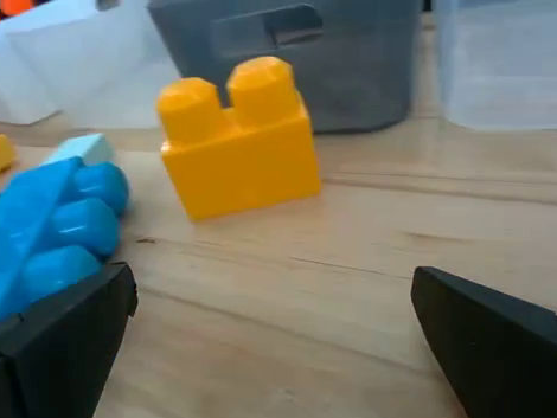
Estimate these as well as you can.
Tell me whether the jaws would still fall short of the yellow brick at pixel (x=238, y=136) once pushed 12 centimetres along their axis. no
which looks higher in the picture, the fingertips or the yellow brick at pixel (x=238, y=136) the yellow brick at pixel (x=238, y=136)
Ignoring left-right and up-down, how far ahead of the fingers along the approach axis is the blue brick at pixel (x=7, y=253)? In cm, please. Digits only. 4
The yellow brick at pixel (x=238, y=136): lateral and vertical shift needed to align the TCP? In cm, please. left by 1 / up by 3
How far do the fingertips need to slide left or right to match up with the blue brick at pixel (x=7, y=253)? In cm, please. left by 10
